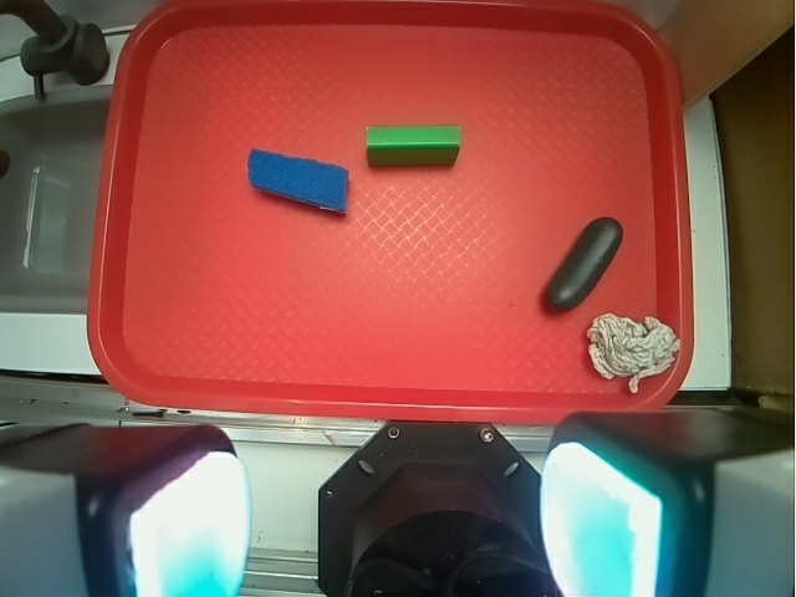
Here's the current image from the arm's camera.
**Question:** Could you tell me how long the green block is in the real world, in centimetres? Answer in JSON.
**Answer:** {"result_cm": 6}

**Question:** Measure longest side of the plastic pickle. (in centimetres) Answer in JSON.
**Answer:** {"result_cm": 7}

**Question:** Width of the plastic pickle please. (in centimetres) Answer in JSON.
**Answer:** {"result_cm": 3}

**Question:** width check, the green block vs 6 centimetres: is it wider
Answer in JSON.
**Answer:** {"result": false}

